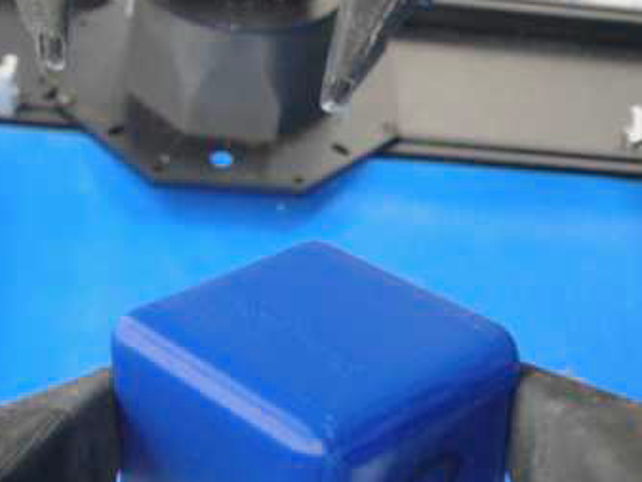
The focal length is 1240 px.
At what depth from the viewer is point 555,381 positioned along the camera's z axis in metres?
0.139

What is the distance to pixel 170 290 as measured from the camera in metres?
0.638

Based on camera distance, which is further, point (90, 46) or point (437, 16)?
point (437, 16)

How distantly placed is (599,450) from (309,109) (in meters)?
0.608

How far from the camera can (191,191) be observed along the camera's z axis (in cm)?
69.0

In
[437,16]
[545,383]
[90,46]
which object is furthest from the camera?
[437,16]

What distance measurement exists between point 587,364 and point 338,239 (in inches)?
5.87

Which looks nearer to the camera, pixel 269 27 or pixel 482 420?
pixel 482 420

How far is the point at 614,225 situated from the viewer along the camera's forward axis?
2.330 feet

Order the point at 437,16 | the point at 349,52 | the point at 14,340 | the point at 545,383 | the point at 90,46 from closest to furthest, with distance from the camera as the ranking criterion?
1. the point at 545,383
2. the point at 349,52
3. the point at 14,340
4. the point at 90,46
5. the point at 437,16

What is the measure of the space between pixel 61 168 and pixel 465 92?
25.7cm

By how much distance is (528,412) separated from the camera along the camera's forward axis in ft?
0.437

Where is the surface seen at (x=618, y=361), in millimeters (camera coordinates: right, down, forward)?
(154, 62, 642)

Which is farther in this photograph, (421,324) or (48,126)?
(48,126)

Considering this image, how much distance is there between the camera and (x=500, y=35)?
834 millimetres

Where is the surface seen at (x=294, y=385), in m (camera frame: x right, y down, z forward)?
(-0.003, 0.016, 0.135)

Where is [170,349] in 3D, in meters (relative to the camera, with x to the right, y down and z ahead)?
(-0.017, 0.012, 0.141)

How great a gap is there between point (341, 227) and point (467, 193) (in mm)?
80

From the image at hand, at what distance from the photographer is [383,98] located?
0.746 meters

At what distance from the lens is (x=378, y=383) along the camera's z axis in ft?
0.445

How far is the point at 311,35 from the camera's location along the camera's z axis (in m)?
0.677

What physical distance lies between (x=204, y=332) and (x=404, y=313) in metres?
0.025

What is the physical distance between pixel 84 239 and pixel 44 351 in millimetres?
78
